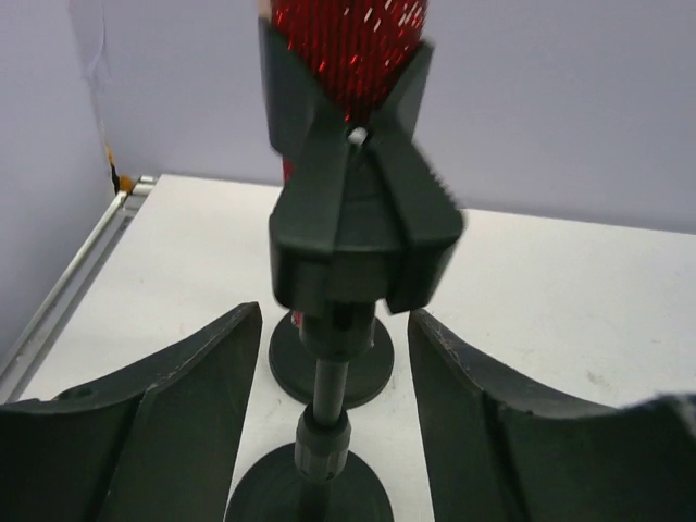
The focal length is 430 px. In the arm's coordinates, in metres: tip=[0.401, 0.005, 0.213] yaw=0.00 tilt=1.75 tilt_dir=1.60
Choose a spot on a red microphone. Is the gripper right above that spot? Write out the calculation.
Red microphone: pixel (348, 45)
Spot straight below the gripper: (308, 489)
Gap right in the picture ≈ -0.004 m
Gap up in the picture ≈ 0.007 m
Picture right, in the arm's axes = (cos(yaw), sin(yaw)) = (cos(0.00), sin(0.00)) = (1.000, 0.000)
Picture up, in the arm's axes = (-sin(yaw), cos(yaw)) = (0.000, 1.000)
Move = gap right * picture right + gap up * picture up = -0.004 * (1.000, 0.000) + 0.007 * (0.000, 1.000) = (-0.004, 0.007) m
New position = tip + move = (0.401, 0.005) + (-0.004, 0.007) = (0.397, 0.012) m
Distance to move = sqrt((-0.004)^2 + 0.007^2) = 0.008 m
Lined up (within 0.02 m)? 0.008 < 0.02, so yes
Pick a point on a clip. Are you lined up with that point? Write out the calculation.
Clip: pixel (353, 233)
Spot straight below the gripper: (308, 489)
Gap right in the picture ≈ 0.000 m
Gap up in the picture ≈ -0.038 m (measured parallel to the ground, though from here the point appears above the landing spot)
Picture right, in the arm's axes = (cos(yaw), sin(yaw)) = (cos(0.00), sin(0.00)) = (1.000, 0.000)
Picture up, in the arm's axes = (-sin(yaw), cos(yaw)) = (0.000, 1.000)
Move = gap right * picture right + gap up * picture up = 0.000 * (1.000, 0.000) + (-0.038) * (0.000, 1.000) = (0.000, -0.038) m
New position = tip + move = (0.401, 0.005) + (0.000, -0.038) = (0.401, -0.033) m
Distance to move = sqrt(0.000^2 + (-0.038)^2) = 0.038 m
Lined up (within 0.02 m)? 0.038 >= 0.02, so no
